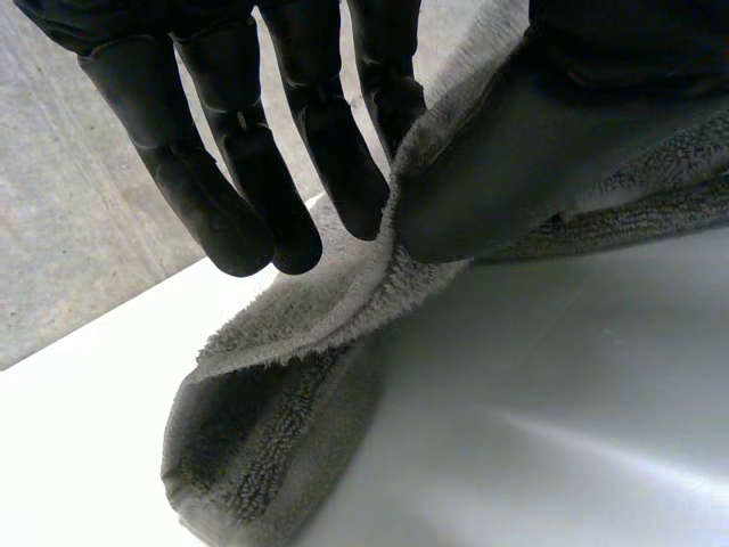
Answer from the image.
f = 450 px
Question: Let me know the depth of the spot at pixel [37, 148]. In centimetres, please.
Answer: 50

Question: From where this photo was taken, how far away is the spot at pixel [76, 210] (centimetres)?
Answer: 53

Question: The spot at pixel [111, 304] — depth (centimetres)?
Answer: 56

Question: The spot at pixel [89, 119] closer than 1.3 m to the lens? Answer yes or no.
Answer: Yes

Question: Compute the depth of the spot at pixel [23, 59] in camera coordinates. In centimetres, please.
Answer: 49

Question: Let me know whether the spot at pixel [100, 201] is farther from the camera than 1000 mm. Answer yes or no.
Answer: No

